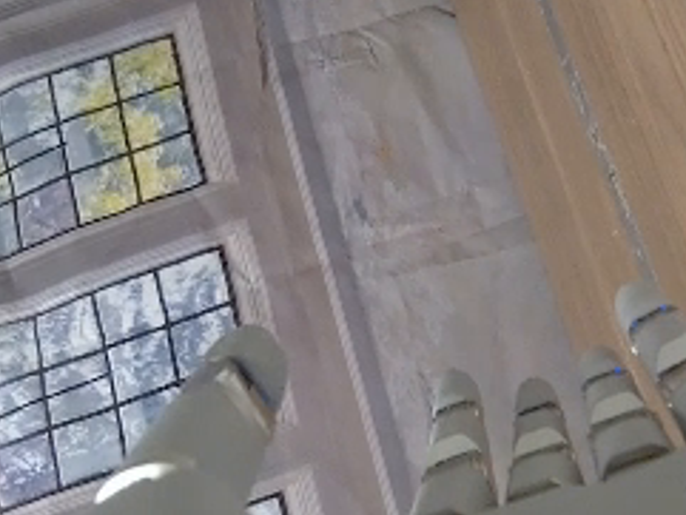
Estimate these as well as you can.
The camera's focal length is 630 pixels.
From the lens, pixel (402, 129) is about 669 mm away.
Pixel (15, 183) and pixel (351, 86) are 363 mm apart.
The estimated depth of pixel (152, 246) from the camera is 679 mm.
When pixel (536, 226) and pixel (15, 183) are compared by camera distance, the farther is pixel (15, 183).
